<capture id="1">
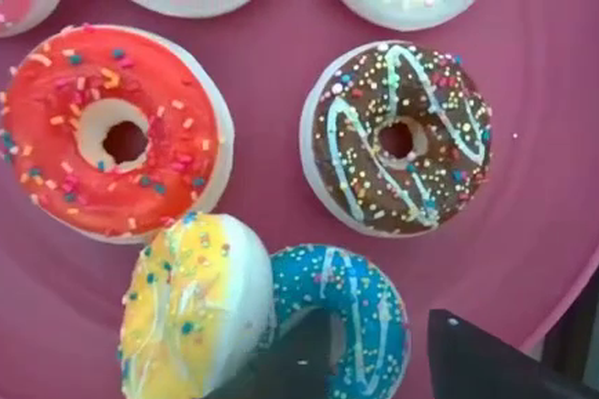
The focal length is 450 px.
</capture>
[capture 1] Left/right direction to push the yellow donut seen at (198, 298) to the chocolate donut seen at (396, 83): right.
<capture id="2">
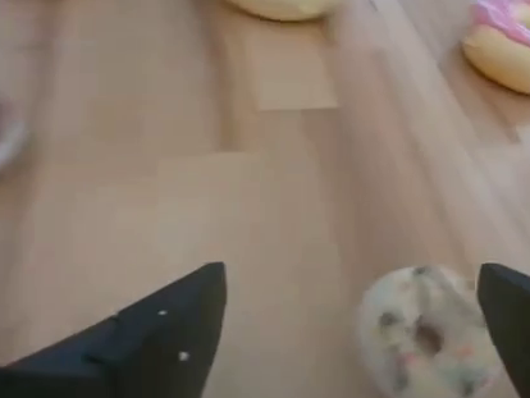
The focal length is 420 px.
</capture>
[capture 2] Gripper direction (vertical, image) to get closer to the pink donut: up.
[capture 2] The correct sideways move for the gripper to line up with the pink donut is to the right.
